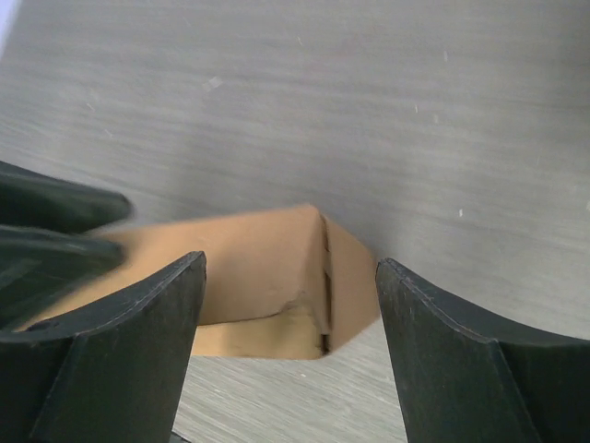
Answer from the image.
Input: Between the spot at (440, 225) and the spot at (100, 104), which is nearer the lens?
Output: spot at (440, 225)
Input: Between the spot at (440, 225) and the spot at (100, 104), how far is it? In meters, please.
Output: 0.452
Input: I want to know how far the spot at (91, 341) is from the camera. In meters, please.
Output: 0.068
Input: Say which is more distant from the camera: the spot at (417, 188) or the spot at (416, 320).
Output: spot at (417, 188)
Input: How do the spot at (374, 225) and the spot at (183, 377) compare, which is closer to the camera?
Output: spot at (183, 377)
